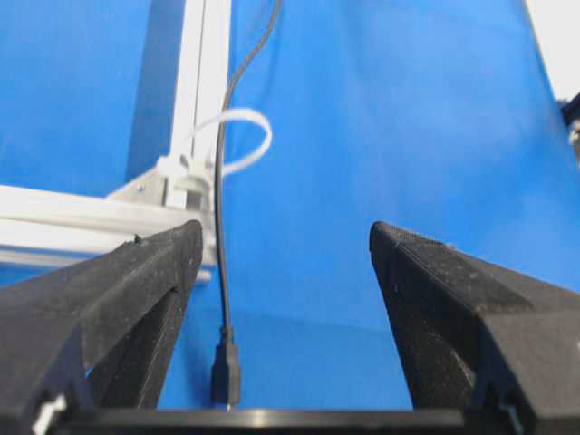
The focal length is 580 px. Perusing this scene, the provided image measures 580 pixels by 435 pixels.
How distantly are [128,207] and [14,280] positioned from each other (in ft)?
0.217

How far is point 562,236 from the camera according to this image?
1.351 ft

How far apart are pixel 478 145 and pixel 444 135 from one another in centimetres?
2.8

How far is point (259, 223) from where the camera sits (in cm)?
34.4

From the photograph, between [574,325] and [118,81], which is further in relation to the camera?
[118,81]

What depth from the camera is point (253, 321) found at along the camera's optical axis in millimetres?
312

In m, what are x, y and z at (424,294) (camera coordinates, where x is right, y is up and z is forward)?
(0.028, -0.015, 0.110)

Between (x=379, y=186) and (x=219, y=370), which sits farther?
(x=379, y=186)

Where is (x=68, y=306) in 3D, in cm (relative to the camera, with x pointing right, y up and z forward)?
(-3.1, -1.4, 8.5)

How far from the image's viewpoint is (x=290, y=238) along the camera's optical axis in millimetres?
345

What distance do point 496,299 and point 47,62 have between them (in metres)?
0.341

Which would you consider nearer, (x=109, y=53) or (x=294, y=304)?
(x=294, y=304)

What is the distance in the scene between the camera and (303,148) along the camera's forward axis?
38.4 centimetres

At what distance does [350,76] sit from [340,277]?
0.557ft

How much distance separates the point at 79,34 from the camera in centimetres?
37.8

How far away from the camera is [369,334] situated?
32.7cm

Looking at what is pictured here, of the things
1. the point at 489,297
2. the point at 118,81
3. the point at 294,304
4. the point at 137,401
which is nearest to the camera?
the point at 489,297

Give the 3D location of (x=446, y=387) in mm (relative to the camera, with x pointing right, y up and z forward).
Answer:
(34, -35, 116)

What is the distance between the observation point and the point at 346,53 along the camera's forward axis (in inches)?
17.53

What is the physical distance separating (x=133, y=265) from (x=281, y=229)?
241mm

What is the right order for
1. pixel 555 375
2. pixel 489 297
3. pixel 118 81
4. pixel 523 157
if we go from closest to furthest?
1. pixel 555 375
2. pixel 489 297
3. pixel 118 81
4. pixel 523 157

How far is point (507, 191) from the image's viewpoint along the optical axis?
418 millimetres

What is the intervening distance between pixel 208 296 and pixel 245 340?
0.100ft
